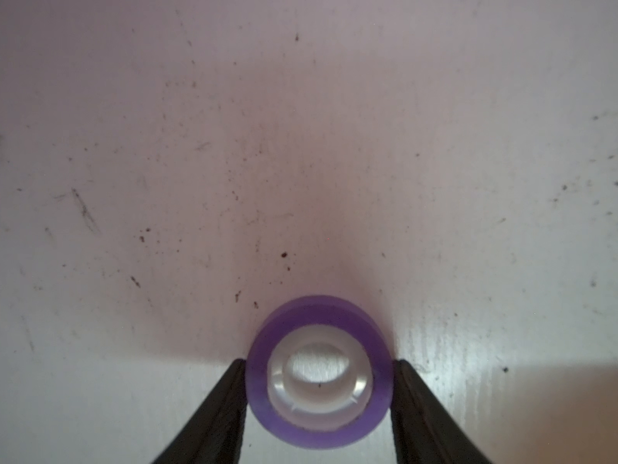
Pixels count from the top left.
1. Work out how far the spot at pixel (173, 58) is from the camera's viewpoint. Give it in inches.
approximately 3.4 inches
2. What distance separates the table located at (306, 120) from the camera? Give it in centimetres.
approximately 8.5 centimetres
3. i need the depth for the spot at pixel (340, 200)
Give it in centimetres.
approximately 8.9 centimetres
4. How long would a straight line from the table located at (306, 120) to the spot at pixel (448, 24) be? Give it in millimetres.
approximately 50 millimetres
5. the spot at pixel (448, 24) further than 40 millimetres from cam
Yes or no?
yes
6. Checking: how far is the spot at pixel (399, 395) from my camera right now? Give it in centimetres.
approximately 8.3 centimetres
